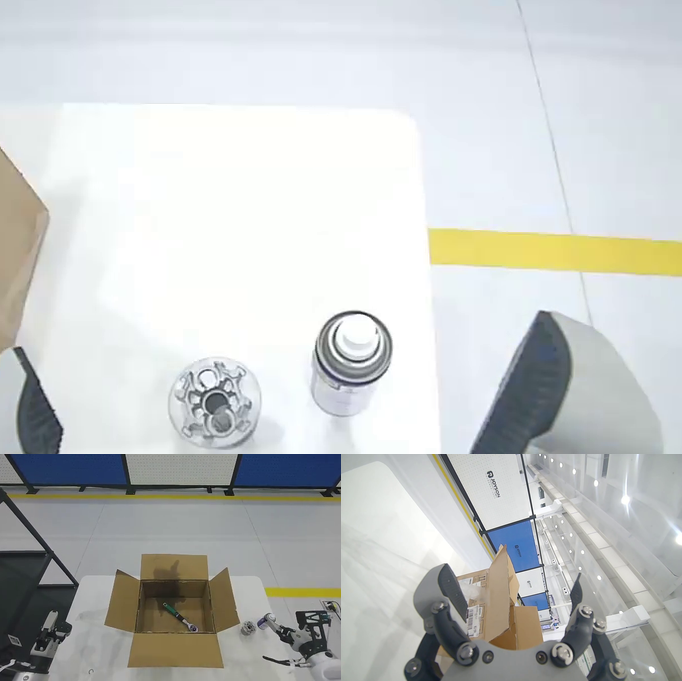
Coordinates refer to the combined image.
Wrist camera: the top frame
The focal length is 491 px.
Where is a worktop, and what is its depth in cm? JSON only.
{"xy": [233, 197], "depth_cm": 42.7}
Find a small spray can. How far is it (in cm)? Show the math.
Position in the image: (349, 363)
Endpoints: (312, 362), (388, 365)
Apparent size = √((388 − 312)² + (365 − 362)²) = 76 px
True size ≈ 4.3 cm
Distance from the camera = focal length × true size ÷ apparent size = 491 × 4.3 ÷ 76 = 27.8 cm
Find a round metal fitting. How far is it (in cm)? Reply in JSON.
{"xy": [212, 404], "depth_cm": 30.2}
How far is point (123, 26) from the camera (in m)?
1.454
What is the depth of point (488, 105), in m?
1.335
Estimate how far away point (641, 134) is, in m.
1.300
